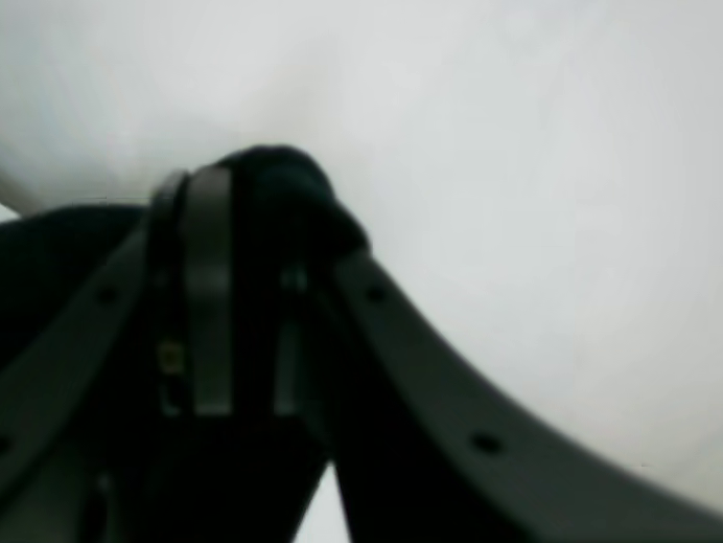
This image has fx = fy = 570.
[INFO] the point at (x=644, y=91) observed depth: 0.423 meters
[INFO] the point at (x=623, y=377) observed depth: 0.568 meters
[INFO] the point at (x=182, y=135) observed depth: 0.502 meters
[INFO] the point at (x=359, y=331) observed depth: 0.080 meters
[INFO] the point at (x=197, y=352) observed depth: 0.098 meters
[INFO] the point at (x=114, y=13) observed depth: 0.445 meters
